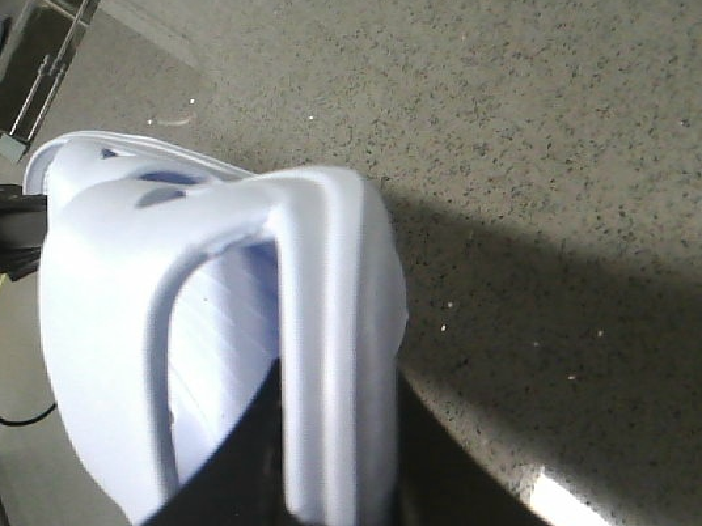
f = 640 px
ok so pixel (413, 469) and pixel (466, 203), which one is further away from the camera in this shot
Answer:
pixel (466, 203)
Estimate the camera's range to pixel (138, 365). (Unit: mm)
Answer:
about 124 millimetres
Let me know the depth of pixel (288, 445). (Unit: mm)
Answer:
about 84 millimetres
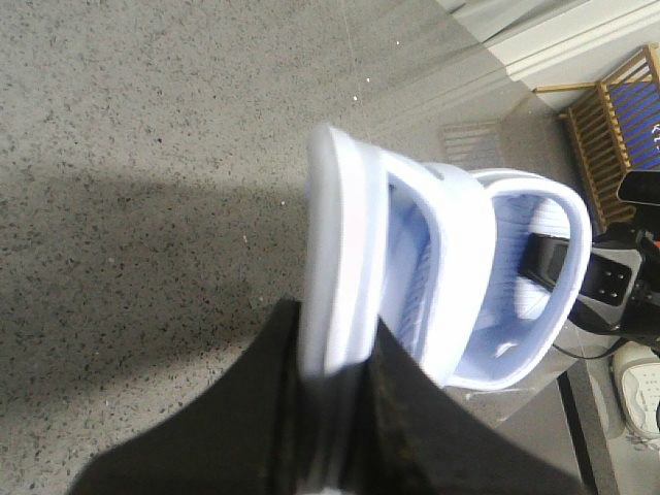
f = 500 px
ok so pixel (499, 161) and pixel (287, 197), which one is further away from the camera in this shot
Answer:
pixel (499, 161)
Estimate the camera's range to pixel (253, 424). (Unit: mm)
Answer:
about 68 millimetres
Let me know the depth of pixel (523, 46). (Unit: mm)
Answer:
about 1061 millimetres
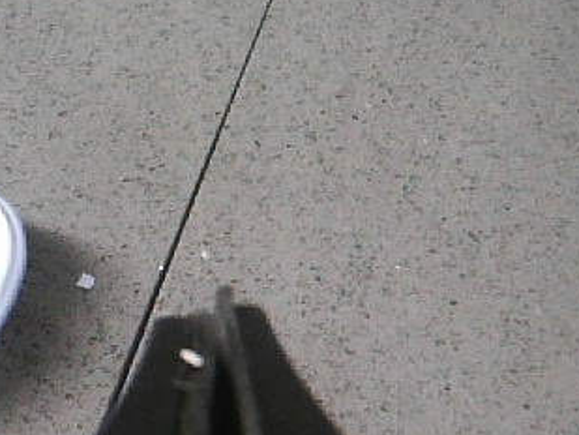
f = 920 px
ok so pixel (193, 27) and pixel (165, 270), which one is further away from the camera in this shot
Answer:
pixel (193, 27)
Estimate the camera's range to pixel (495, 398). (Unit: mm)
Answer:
about 385 millimetres
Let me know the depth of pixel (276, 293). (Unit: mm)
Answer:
about 399 millimetres
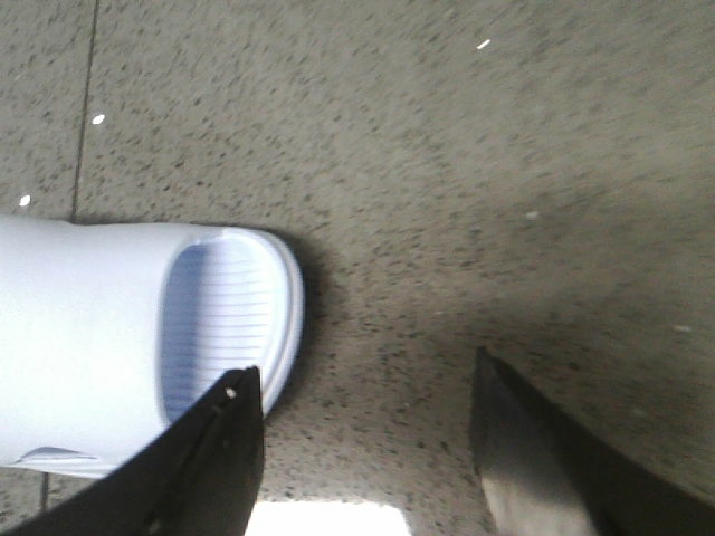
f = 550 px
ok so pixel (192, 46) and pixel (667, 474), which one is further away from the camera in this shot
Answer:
pixel (192, 46)
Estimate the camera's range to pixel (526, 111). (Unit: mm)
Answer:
about 249 millimetres
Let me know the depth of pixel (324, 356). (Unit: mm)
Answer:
about 230 millimetres
